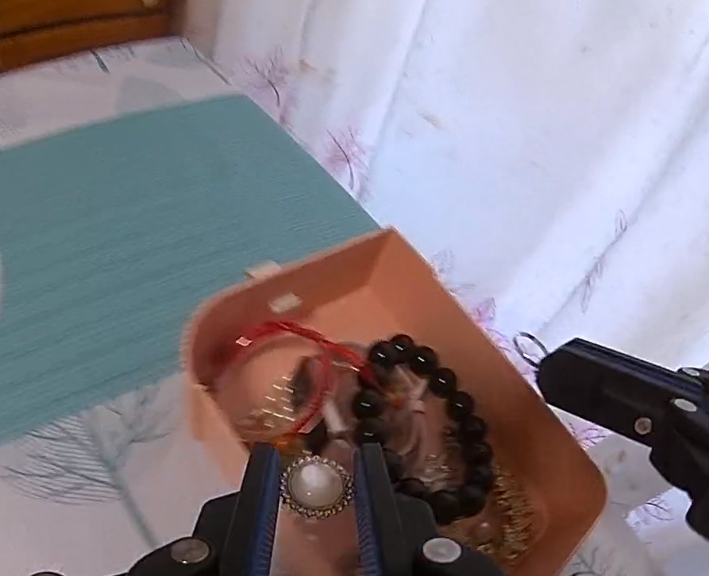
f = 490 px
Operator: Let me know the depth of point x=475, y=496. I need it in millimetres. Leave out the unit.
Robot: 190
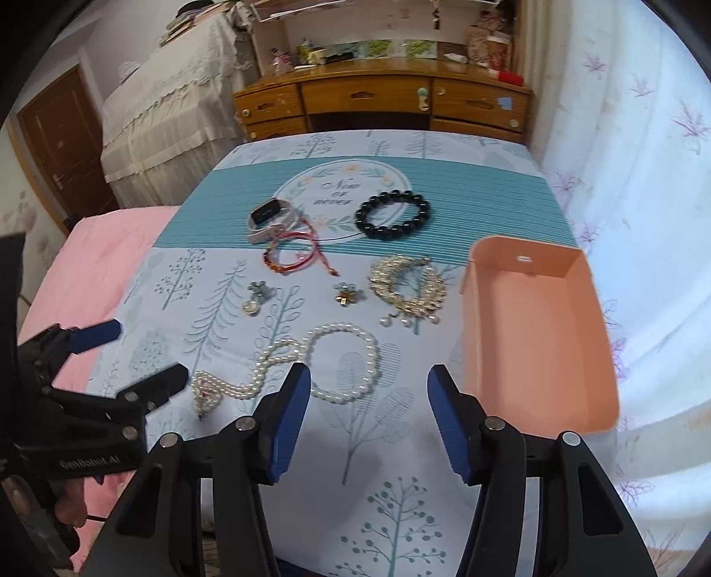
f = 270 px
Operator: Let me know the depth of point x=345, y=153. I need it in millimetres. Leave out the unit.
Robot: 434
